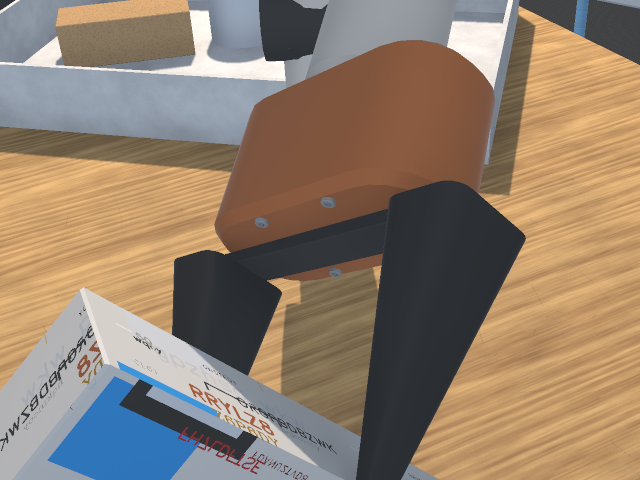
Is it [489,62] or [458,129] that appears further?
[489,62]

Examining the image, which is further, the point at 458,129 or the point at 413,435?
the point at 458,129

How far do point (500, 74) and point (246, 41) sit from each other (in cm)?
35.6

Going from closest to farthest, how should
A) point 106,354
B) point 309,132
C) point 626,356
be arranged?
1. point 106,354
2. point 309,132
3. point 626,356

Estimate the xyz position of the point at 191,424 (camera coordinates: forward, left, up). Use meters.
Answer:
(0.218, 0.031, -0.045)

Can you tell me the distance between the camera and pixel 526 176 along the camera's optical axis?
2.775 feet

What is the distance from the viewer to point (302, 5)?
653mm

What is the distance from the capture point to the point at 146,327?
24.0 cm

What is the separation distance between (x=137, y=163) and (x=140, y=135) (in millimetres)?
56

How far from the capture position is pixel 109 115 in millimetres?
947

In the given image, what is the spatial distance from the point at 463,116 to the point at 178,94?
65.0cm

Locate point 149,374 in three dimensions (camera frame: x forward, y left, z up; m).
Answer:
(0.213, 0.041, -0.032)

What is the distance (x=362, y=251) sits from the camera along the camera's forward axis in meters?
0.313

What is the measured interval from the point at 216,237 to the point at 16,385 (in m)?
0.561

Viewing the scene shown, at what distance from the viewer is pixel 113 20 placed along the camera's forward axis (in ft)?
3.541

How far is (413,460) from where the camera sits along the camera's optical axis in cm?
56.9

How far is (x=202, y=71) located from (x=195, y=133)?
6.81 inches

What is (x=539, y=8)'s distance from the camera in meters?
2.964

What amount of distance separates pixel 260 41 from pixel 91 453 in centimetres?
97.3

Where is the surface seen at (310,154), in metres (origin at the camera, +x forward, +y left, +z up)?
(0.309, 0.003, 0.029)

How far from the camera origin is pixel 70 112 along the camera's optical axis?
95.7cm

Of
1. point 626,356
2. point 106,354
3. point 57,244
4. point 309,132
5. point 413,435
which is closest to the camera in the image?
point 106,354

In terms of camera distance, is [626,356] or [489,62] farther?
[489,62]
